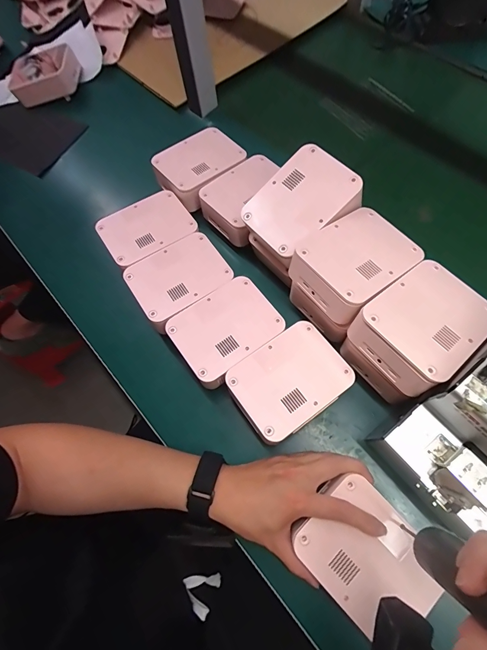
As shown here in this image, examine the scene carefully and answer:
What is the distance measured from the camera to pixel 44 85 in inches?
25.46

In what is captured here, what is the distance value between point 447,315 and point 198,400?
0.996ft

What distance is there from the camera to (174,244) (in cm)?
46.6

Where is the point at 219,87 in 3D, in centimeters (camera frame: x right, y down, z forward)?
(-4.4, -43.8, 61.3)

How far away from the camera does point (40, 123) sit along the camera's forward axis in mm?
717

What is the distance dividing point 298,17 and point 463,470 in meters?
0.957

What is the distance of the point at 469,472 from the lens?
0.274 metres

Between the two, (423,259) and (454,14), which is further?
(454,14)

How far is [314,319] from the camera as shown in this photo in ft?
1.374

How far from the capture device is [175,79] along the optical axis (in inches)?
31.96

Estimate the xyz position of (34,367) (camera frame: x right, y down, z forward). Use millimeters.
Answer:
(-774, 158, 1226)

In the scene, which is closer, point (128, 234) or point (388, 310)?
point (388, 310)

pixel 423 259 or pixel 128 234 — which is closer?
pixel 423 259

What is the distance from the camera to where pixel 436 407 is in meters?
0.316

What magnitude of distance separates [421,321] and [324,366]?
11.4 centimetres

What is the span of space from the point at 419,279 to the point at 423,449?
0.559 ft

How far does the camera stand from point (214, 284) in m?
0.436

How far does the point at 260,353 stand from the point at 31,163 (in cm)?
77.5

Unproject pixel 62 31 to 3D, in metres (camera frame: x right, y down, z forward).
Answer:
(-0.372, -0.604, 0.693)

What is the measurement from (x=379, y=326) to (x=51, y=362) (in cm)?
125.0

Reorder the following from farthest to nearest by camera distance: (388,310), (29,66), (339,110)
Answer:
1. (29,66)
2. (339,110)
3. (388,310)

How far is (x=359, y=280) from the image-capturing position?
13.39 inches

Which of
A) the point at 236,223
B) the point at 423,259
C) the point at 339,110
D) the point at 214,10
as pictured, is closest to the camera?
the point at 423,259
